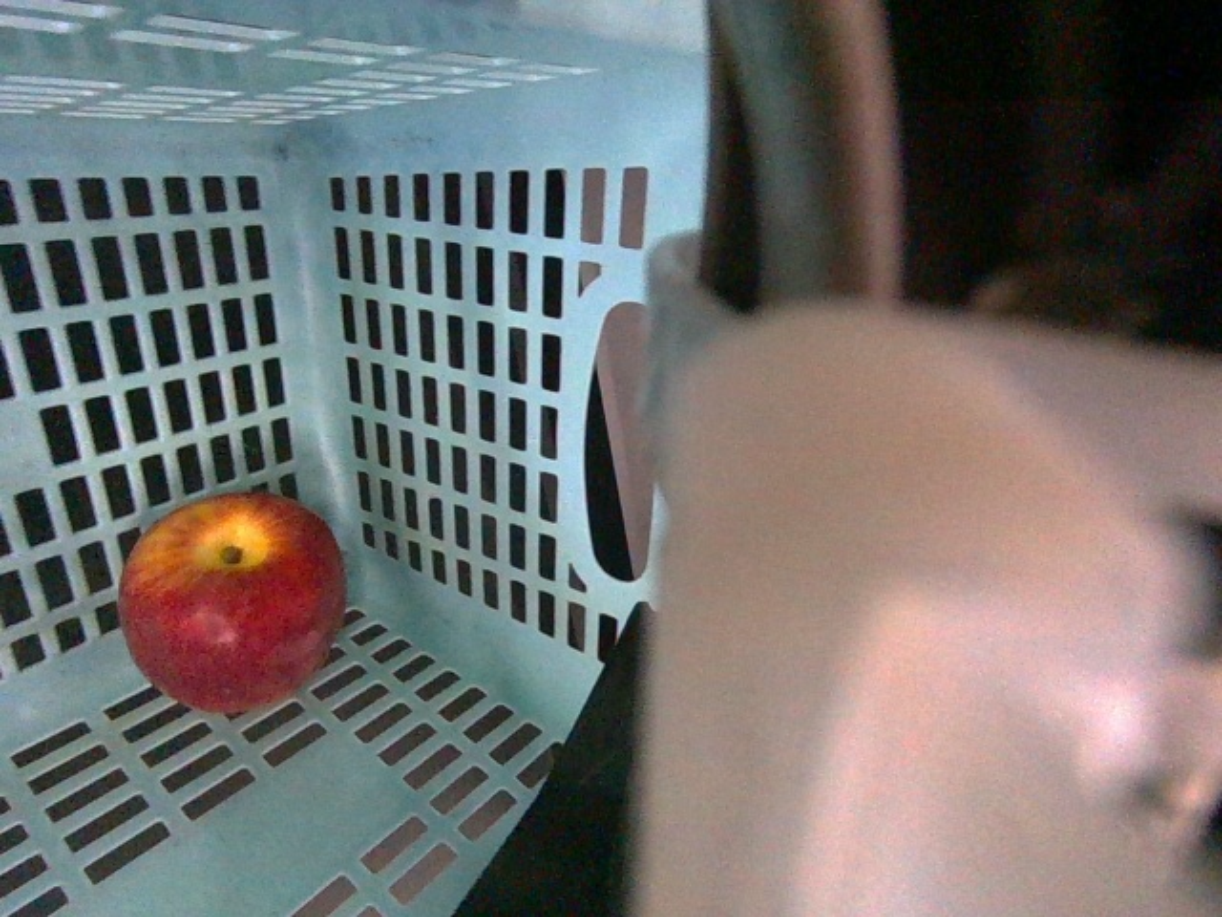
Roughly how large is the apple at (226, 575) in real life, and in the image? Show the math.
True size ≈ 8.0 cm
Opposite edges: (202, 501), (269, 704)
Size in the image = √((269 - 202)² + (704 - 501)²) = 214 px
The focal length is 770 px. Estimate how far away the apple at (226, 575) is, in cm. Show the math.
Distance from the camera = focal length × true size / size in the image = 770 × 8.0 / 214 = 28.8 cm
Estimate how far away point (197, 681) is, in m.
0.267
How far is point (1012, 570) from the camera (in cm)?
8.8
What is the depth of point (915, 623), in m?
0.087
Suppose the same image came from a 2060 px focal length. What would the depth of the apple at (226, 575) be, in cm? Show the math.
Distance from the camera = focal length × true size / size in the image = 2060 × 8.0 / 214 = 77.0 cm
